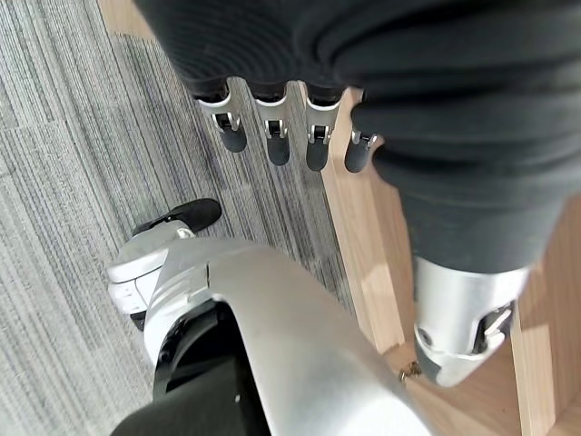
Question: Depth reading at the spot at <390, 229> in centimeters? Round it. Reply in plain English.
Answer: Relative to the camera, the spot at <390, 229> sits at a depth of 82 centimetres.

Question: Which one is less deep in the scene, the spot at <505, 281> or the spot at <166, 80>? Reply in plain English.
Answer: From the camera's viewpoint, the closer of the spot at <505, 281> and the spot at <166, 80> is the spot at <505, 281>.

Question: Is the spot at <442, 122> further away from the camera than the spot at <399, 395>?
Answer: No

